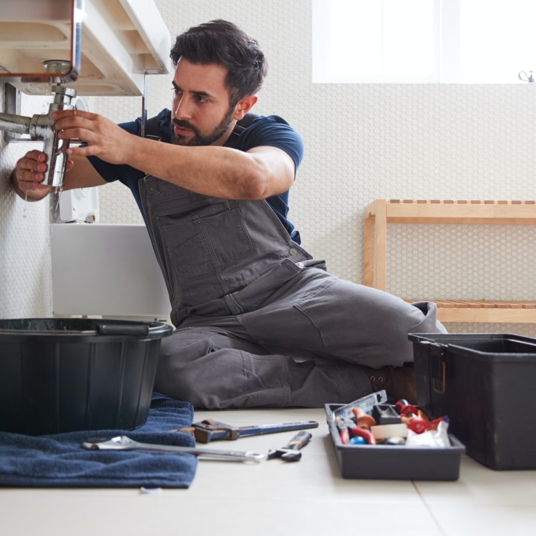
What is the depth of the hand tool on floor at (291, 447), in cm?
114.7
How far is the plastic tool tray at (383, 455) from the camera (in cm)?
102.0
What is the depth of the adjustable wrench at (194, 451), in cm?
109.5
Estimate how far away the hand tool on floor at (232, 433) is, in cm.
124.3
